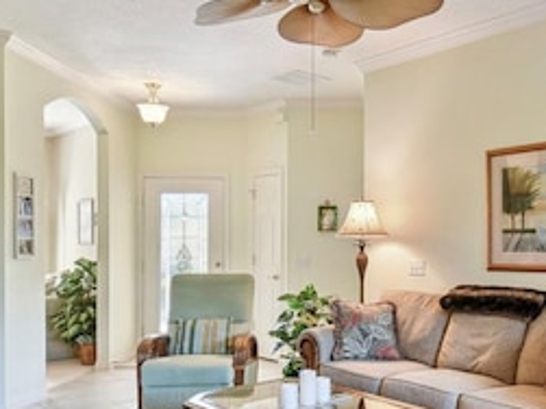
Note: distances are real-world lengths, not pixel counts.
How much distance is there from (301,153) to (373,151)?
151 cm

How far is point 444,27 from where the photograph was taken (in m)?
4.15

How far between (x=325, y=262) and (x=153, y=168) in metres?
2.21

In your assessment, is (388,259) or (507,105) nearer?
(507,105)

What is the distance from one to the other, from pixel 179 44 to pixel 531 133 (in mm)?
2712

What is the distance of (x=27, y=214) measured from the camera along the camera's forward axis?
523 cm

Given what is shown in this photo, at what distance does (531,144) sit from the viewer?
3741 mm

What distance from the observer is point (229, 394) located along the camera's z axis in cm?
320

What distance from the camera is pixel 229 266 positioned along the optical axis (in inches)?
279

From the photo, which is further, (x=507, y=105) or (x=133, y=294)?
(x=133, y=294)

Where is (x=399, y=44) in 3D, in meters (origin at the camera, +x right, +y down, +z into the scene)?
(0.99, -1.22, 4.59)

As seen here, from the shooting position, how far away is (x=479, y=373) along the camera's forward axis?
3485 millimetres

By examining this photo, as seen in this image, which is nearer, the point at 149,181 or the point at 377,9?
the point at 377,9

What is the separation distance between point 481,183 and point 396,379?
60.9 inches

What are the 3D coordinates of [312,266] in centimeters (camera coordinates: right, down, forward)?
(45, 66, 633)

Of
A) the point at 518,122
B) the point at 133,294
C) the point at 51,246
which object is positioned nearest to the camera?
the point at 518,122

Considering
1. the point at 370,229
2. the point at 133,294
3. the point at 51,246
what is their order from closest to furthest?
the point at 370,229, the point at 133,294, the point at 51,246

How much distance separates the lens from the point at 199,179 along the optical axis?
709 centimetres

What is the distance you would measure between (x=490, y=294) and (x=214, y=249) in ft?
13.0

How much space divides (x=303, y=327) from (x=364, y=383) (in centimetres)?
103

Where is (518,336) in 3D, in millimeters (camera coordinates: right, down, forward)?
(1490, 796, 3406)

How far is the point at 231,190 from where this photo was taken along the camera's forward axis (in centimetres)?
710

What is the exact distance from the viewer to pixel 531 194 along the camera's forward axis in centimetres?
371
